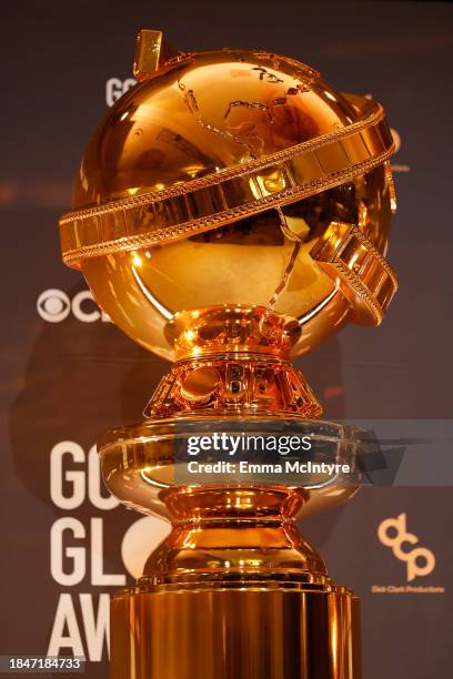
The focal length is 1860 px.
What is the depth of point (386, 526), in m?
3.811
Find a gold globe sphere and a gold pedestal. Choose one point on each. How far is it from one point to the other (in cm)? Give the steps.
Gold globe sphere: pixel (228, 194), depth ≈ 316.0 cm
Gold pedestal: pixel (235, 634), depth ≈ 315.1 cm
Gap across the image ≈ 74.7 cm
Depth gap = 316.0 - 315.1 = 0.9 cm
Total distance = √(gap across the image² + depth gap²) = √(74.7² + 0.9²) = 74.7 cm
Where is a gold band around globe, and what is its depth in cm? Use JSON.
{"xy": [230, 191], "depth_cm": 316.0}
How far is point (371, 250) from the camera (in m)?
3.282
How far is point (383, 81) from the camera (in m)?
3.982
